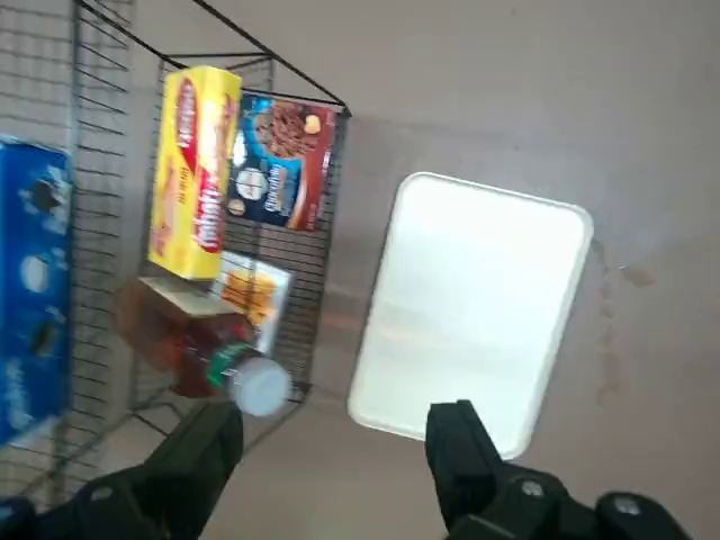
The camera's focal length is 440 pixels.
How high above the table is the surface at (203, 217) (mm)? approximately 220 mm
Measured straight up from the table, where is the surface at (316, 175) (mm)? approximately 60 mm
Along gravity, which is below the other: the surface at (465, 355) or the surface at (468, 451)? the surface at (465, 355)
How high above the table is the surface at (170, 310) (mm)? approximately 267 mm
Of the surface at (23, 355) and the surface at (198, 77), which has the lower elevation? the surface at (198, 77)
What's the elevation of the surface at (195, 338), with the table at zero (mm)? approximately 292 mm
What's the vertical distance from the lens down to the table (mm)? approximately 619 mm
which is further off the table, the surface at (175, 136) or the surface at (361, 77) the surface at (175, 136)
